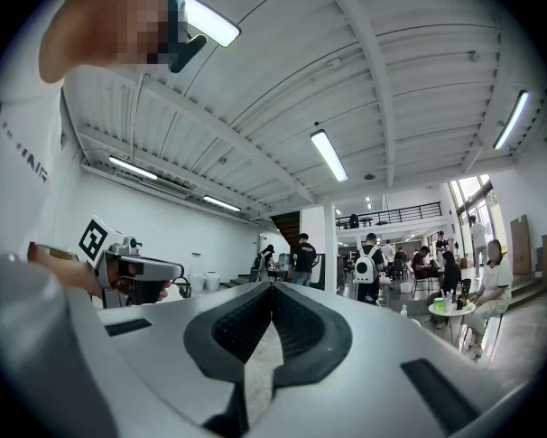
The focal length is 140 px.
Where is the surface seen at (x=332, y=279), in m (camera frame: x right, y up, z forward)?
(1.330, -1.367, 2.797)

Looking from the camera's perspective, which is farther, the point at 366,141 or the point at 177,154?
the point at 177,154

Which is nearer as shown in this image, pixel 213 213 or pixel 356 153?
pixel 356 153

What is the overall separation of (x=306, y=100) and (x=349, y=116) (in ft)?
1.953

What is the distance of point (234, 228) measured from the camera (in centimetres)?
537.0

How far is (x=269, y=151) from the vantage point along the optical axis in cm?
216.3

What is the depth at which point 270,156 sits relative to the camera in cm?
229.7

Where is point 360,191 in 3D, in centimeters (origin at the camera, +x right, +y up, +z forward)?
(205.3, 63.2, 286.4)

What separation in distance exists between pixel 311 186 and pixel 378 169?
1.492 metres

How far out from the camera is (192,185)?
3.464m

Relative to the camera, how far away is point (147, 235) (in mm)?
3120

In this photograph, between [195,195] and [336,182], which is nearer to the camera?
[336,182]

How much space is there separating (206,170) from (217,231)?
266.6cm

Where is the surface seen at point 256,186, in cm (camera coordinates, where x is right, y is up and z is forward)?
(-42.6, 83.2, 340.7)

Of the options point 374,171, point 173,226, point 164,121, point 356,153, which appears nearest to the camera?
point 164,121

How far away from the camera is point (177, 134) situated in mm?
1734

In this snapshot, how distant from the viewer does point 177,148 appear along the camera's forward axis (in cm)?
205.7

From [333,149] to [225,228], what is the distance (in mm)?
4576

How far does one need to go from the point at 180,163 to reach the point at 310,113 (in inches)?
105.75

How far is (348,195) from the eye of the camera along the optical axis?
3.029m

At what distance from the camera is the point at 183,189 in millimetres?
3157

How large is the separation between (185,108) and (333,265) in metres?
3.815

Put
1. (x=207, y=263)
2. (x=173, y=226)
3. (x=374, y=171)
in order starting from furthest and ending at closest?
(x=207, y=263)
(x=173, y=226)
(x=374, y=171)
